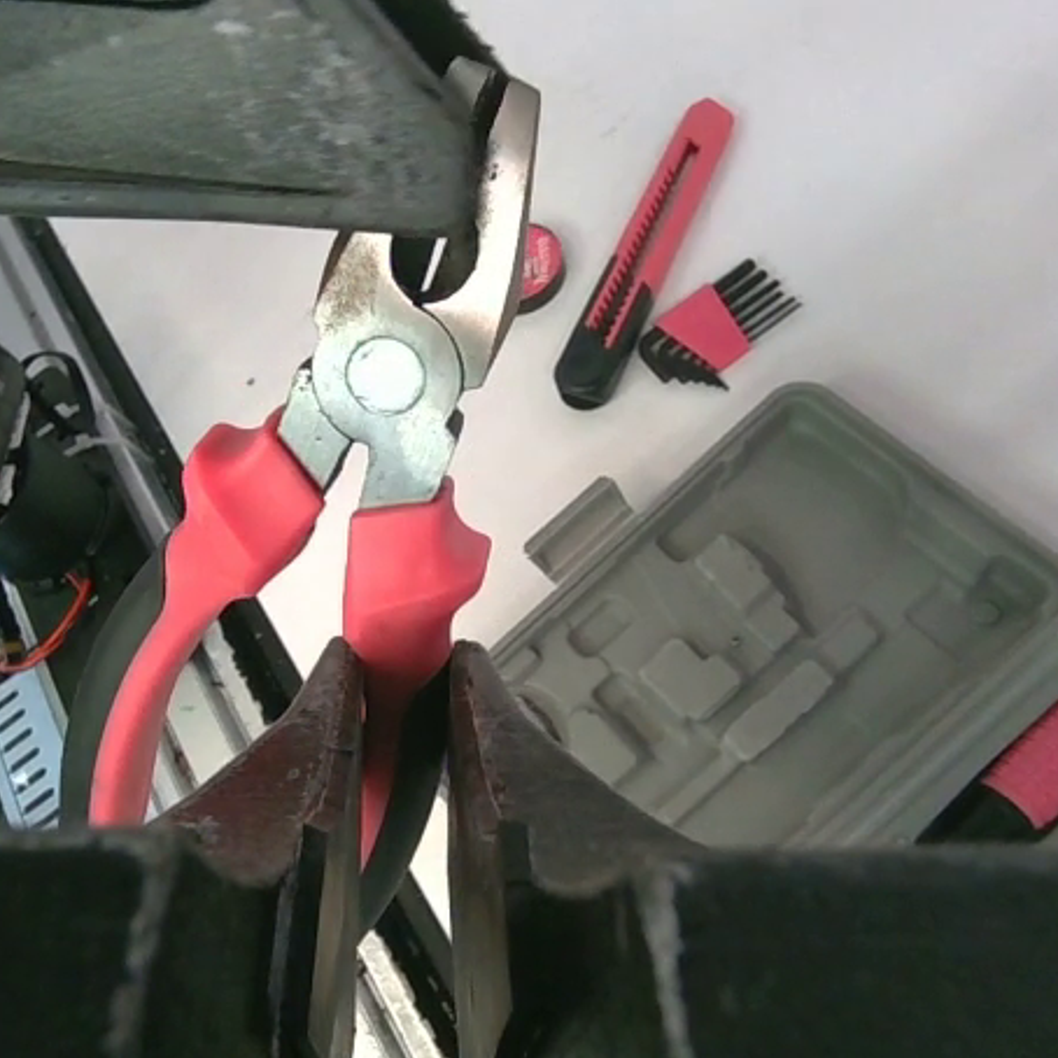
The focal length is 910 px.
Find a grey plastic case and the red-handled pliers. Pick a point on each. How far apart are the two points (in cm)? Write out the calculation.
Grey plastic case: pixel (793, 653), depth ≈ 31.2 cm
Red-handled pliers: pixel (390, 374), depth ≈ 11.9 cm
Difference across the image ≈ 14.4 cm
Depth difference = 31.2 − 11.9 = 19.3 cm
Distance = √(difference across the image² + depth difference²) = √(14.4² + 19.3²) = 24.1 cm
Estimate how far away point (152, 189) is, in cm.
10.4
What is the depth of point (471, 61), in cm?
12.5
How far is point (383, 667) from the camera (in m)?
0.131
